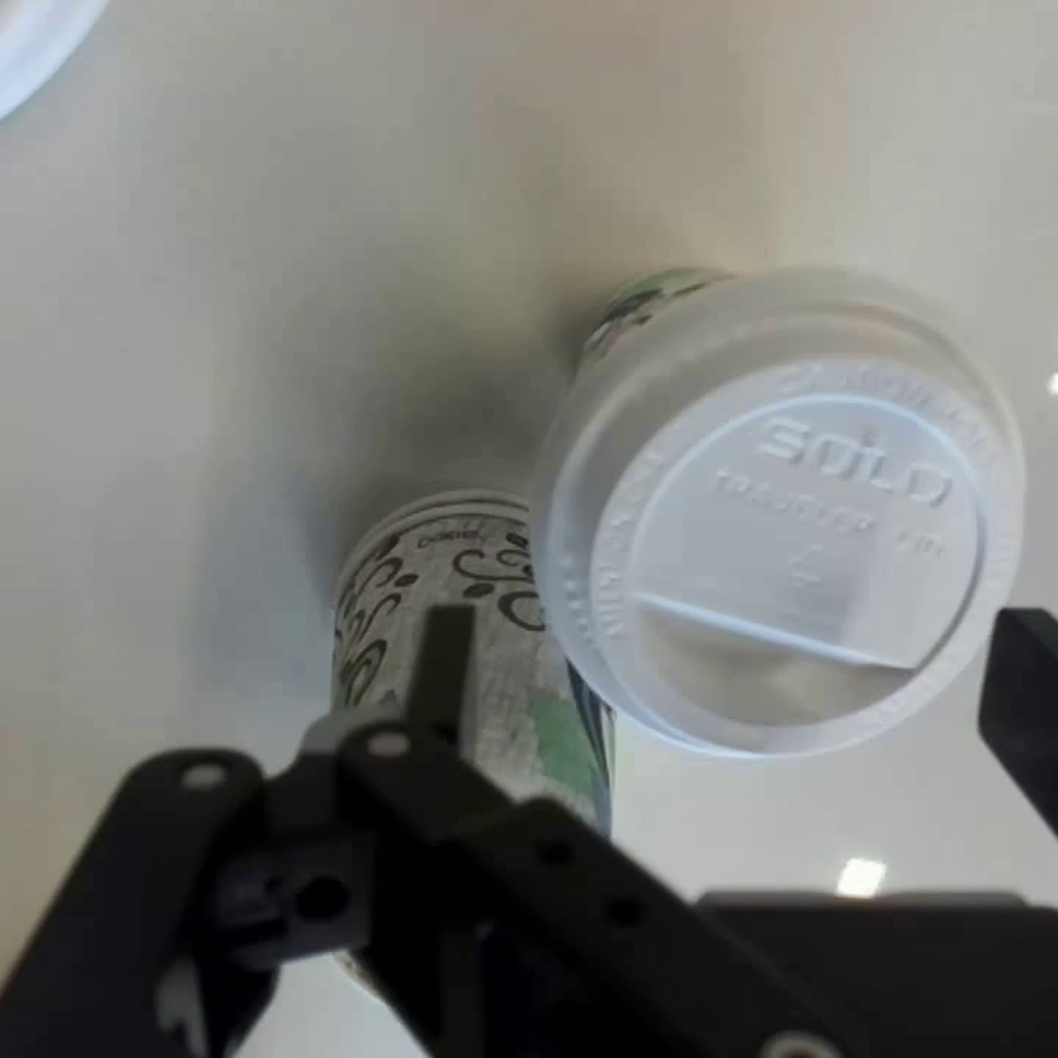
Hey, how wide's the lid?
0.083 meters
